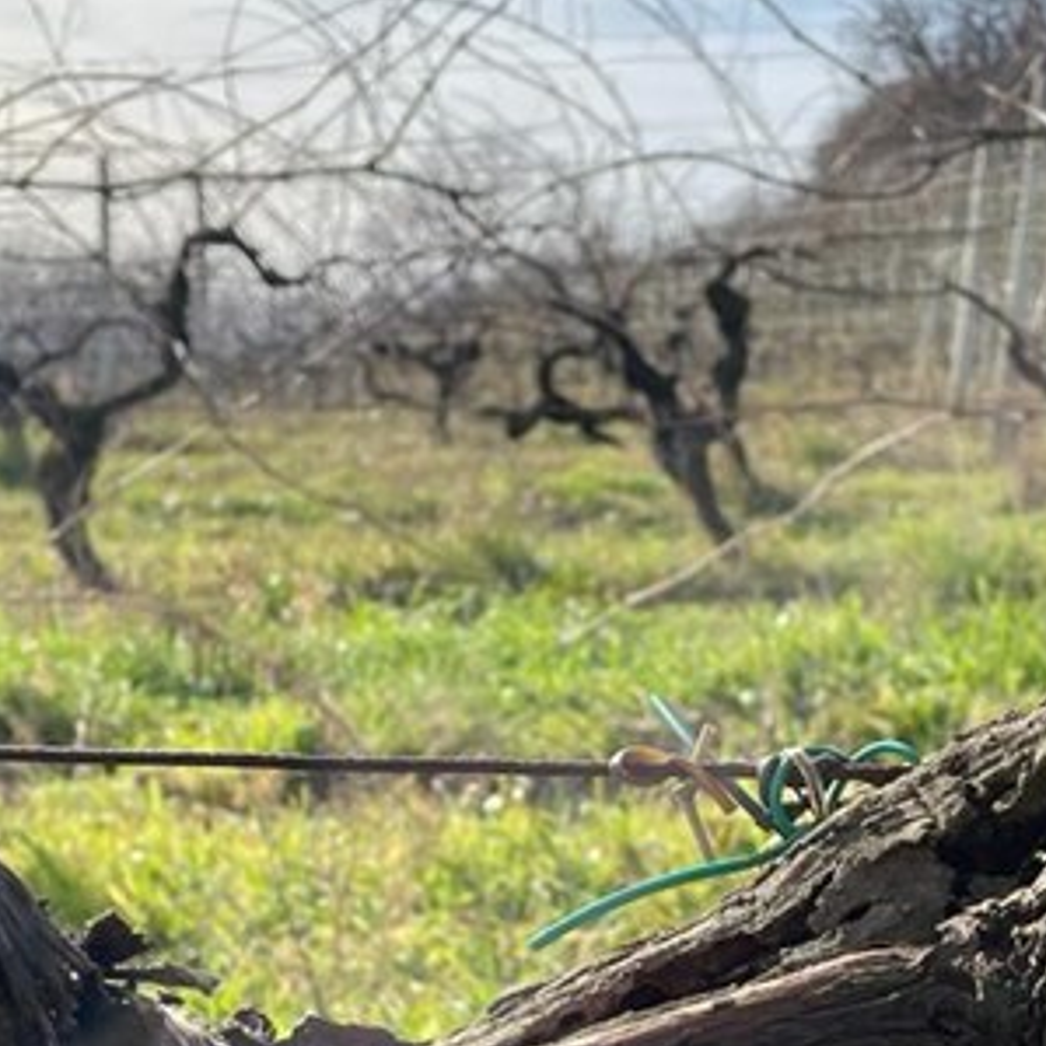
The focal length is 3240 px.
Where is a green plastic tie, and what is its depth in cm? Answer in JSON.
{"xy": [774, 799], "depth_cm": 61.2}
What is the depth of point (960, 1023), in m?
0.472
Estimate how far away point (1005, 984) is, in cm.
47.0
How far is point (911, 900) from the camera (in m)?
0.491
